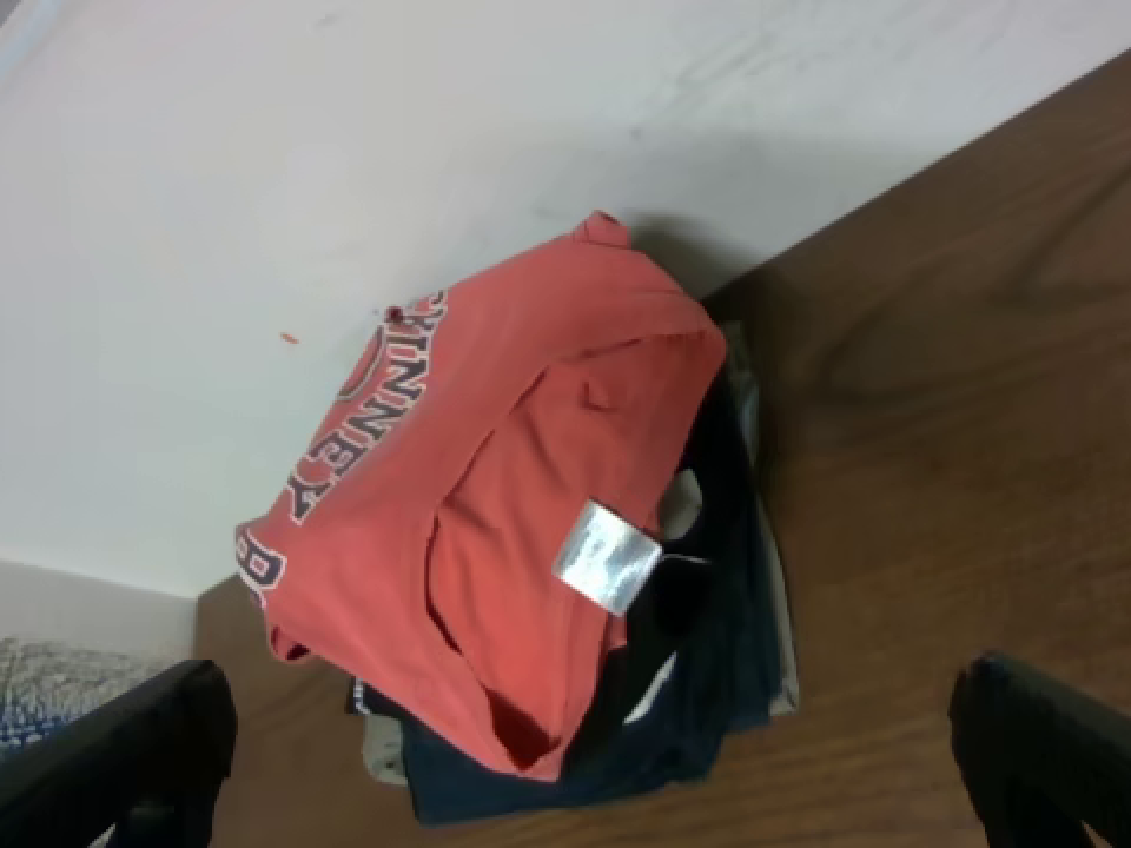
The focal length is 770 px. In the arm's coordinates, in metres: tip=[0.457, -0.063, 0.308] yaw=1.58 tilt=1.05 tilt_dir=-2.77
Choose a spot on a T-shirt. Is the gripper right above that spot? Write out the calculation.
T-shirt: at (512, 411)
Where the gripper would land: (977, 792)
Gap right in the image: about -0.127 m
Gap up in the image: about 0.143 m
Image right, in the arm's axes = (cos(yaw), sin(yaw)) = (cos(1.58), sin(1.58)) = (-0.009, 1.000)
Image up, in the arm's axes = (-sin(yaw), cos(yaw)) = (-1.000, -0.009)
Move = gap right * image right + gap up * image up = -0.127 * (-0.009, 1.000) + 0.143 * (-1.000, -0.009) = (-0.142, -0.128) m
New position = tip + move = (0.457, -0.063) + (-0.142, -0.128) = (0.315, -0.191) m
Length of the move = sqrt((-0.142)^2 + (-0.128)^2) = 0.191 m
Lined up (within 0.02 m)? 0.191 >= 0.02, so no
